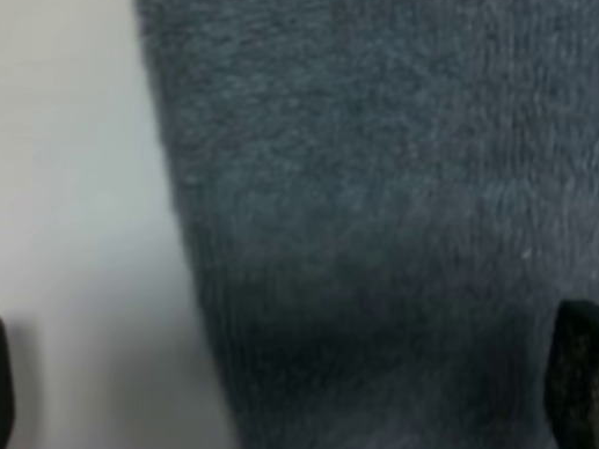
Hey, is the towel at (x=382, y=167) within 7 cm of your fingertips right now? Yep.
